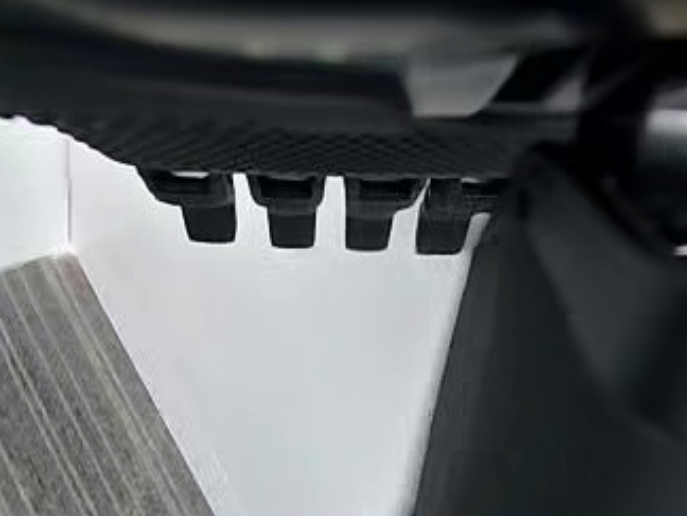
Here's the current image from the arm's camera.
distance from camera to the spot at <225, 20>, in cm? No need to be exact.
roughly 5 cm
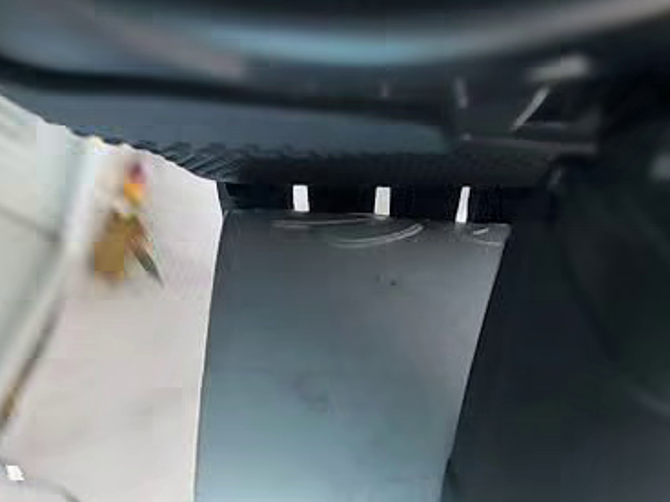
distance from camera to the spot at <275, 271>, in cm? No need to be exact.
roughly 9 cm
